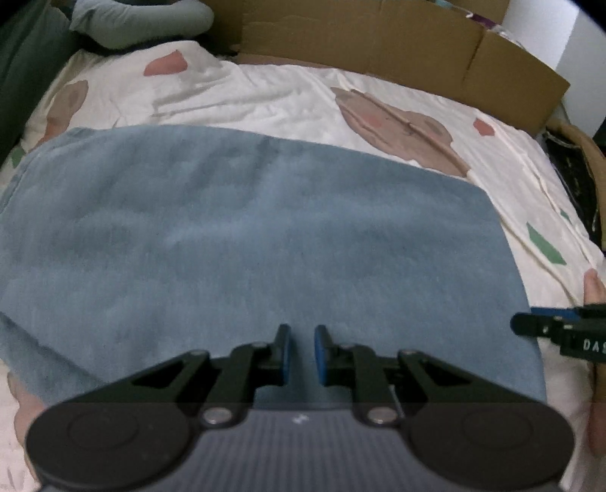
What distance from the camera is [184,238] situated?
0.171 m

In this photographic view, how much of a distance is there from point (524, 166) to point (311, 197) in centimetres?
41.8

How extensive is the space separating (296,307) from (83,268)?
0.463ft

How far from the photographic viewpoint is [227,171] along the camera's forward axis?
8.05 inches

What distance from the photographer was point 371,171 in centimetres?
23.2

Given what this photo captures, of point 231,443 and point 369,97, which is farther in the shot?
point 369,97

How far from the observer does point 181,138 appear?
20.6cm

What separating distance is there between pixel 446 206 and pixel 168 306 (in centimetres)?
23.6

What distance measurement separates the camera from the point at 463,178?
287 mm

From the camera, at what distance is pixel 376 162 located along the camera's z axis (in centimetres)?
23.8

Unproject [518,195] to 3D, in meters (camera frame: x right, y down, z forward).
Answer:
(0.298, -0.090, 0.295)

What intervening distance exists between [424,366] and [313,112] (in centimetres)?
32.5

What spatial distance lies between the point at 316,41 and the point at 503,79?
424 mm

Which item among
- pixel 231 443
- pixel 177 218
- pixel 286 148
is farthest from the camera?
pixel 286 148

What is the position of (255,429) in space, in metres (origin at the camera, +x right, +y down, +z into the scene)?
(-0.010, 0.037, 0.052)

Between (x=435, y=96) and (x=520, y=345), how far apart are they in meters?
0.516

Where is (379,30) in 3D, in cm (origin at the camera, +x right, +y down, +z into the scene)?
(16.1, -48.5, 42.3)

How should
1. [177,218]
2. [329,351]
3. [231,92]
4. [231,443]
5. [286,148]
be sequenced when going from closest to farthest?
[231,443]
[329,351]
[177,218]
[286,148]
[231,92]

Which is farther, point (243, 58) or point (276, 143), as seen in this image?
point (243, 58)

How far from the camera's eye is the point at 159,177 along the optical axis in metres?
0.186

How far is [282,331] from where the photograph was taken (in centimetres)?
12.8

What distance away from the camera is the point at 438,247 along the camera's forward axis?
0.658ft

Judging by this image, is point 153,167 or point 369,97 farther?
point 369,97
